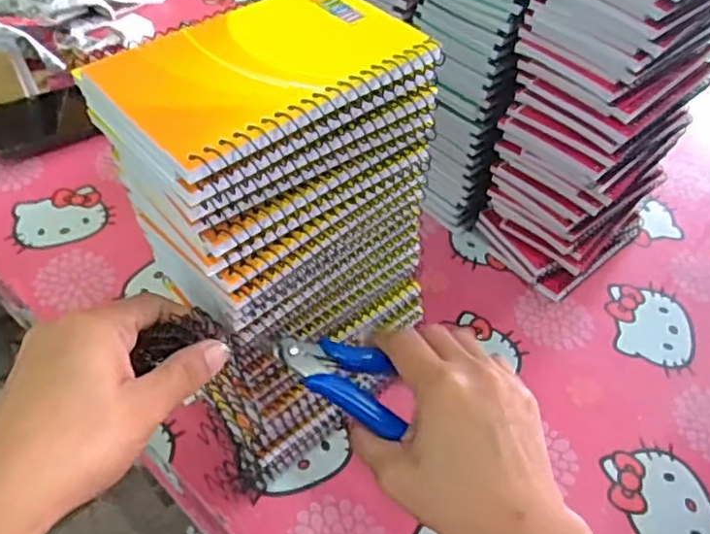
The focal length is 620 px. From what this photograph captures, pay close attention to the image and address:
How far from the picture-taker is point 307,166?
26.9cm

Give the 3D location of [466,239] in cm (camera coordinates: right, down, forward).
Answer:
(10.6, -2.6, 58.5)

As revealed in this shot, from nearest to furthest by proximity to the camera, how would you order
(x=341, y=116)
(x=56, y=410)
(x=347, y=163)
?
(x=56, y=410) < (x=341, y=116) < (x=347, y=163)

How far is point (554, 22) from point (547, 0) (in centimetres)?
1.5

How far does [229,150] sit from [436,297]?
0.339 metres

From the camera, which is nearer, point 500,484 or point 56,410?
point 56,410

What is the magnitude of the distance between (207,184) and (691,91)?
386mm

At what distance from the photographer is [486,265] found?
0.567 meters

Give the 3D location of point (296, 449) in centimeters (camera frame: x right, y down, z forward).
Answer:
(-4.1, 12.8, 44.1)

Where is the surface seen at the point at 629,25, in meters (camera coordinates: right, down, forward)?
(0.168, -0.147, 0.369)

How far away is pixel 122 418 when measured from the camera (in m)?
0.244

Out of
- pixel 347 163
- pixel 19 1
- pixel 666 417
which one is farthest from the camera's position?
pixel 19 1

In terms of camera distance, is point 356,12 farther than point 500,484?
Yes

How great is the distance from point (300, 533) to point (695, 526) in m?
0.269

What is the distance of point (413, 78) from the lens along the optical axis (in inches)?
10.84

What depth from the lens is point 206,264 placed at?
0.269m

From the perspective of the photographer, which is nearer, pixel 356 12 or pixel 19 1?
pixel 356 12

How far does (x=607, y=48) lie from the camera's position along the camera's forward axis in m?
0.387

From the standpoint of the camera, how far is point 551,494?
0.276m

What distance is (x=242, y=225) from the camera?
0.266 meters

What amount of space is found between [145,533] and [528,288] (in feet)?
3.213

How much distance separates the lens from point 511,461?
274 millimetres

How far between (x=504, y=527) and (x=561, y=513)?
2.9 cm
